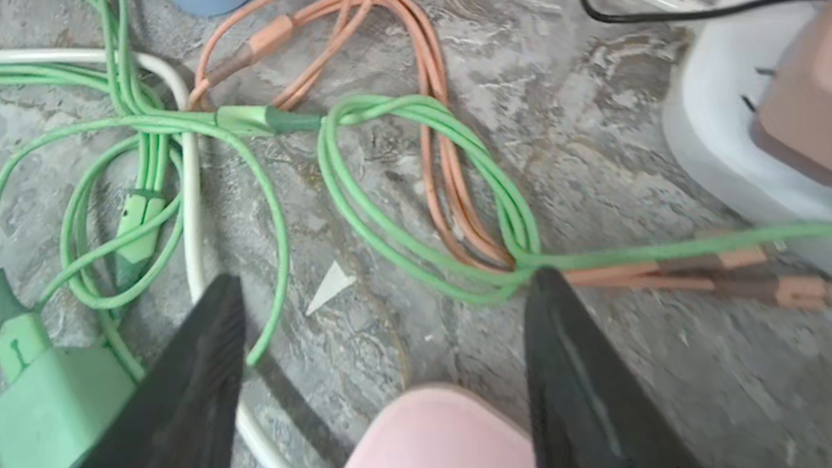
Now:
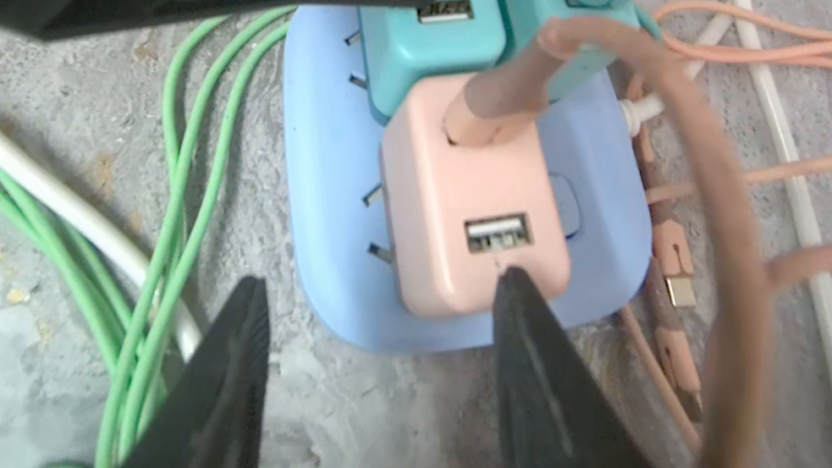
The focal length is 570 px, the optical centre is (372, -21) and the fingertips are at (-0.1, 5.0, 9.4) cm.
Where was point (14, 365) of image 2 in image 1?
[68, 135]
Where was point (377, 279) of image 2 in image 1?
out of view
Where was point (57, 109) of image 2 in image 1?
[24, 33]
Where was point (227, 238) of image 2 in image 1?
[147, 18]
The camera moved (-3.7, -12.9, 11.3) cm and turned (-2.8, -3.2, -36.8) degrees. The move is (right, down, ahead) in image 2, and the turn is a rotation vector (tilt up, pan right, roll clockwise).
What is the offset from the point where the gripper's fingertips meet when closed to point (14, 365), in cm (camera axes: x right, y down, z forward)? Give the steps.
In image 1: (68, 135)
Lens distortion: small
With the camera's turn undone = (68, 135) rotated by (2.8, 3.2, 36.8) degrees = (84, -92)
Shift in y = -92 - 365 = -457 px
Pixels from centre = -92 - (-21) = -71 px
Depth = (focal length * move down - pixels from centre * move ahead) / shift = (570 * (-12.9) - (-71) * 11.3) / (-457) = (-7353 - (-802.3)) / (-457) = -6550.7 / (-457) = 14.3 cm
Right of the camera ~ -9.0 cm
Down from the camera ~ 9.1 cm
From the fingertips = (right, down, depth) - fingertips = (-9.0, 9.1, 14.3) - (-0.1, 5.0, 9.4) = (-8.9, 4.1, 4.9) cm
Between the fingers? no
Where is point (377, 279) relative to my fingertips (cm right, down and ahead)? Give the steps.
In image 1: out of view, so can't triangulate
Depth ~ 12.6 cm
Right of the camera ~ 0.1 cm
Down from the camera ~ 6.2 cm
From the fingertips = (right, down, depth) - fingertips = (0.1, 6.2, 12.6) - (-0.1, 5.0, 9.4) = (0.2, 1.2, 3.2) cm
Between the fingers? no
